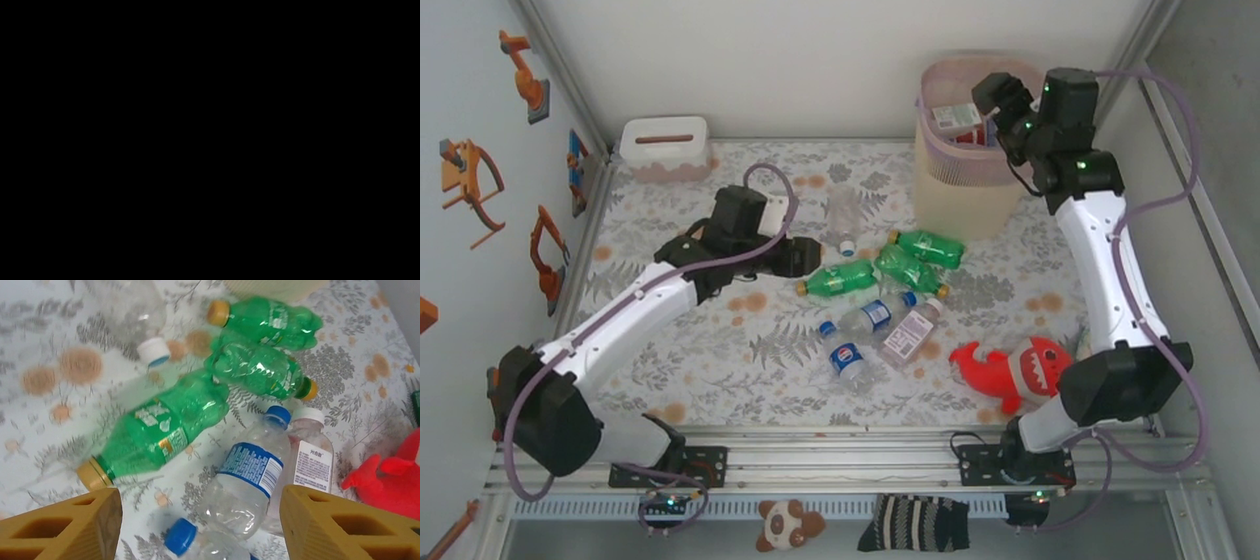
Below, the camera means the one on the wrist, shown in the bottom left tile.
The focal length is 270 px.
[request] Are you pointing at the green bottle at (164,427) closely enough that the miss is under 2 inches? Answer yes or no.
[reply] No
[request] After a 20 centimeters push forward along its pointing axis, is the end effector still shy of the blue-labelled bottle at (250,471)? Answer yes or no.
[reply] No
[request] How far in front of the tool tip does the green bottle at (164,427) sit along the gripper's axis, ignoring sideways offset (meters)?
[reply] 0.14 meters
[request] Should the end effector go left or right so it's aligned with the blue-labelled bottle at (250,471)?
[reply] Right
